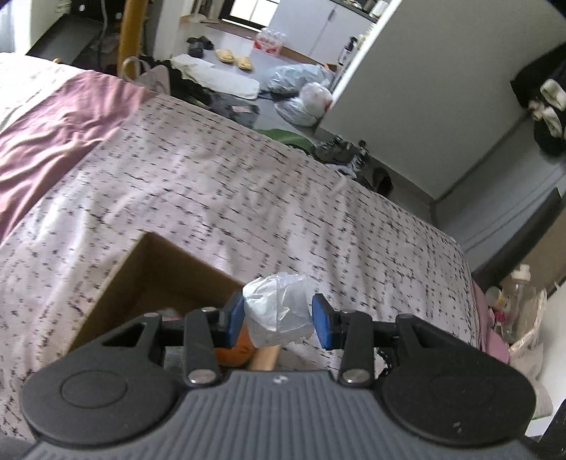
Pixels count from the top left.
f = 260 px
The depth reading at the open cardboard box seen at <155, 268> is 10 inches.
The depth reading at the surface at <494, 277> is 22 inches.
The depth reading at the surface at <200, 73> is 51 inches.
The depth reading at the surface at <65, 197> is 11 inches.
